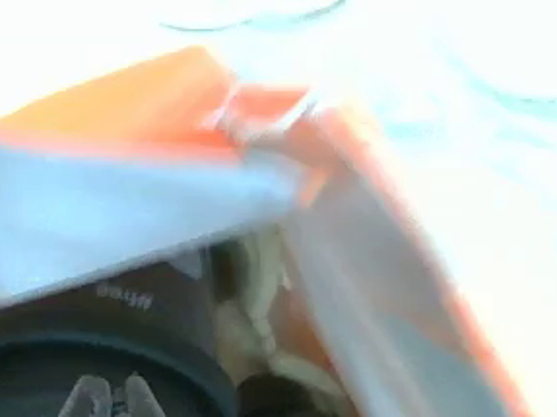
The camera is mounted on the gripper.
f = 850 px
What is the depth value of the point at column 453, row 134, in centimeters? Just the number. 35.3
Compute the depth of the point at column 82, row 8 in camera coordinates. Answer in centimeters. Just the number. 32.6
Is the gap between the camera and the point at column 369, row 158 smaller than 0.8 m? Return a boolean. true
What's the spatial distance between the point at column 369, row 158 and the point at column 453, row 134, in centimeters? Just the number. 3.3
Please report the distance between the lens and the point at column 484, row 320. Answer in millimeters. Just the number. 364
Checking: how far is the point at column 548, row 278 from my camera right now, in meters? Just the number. 0.366
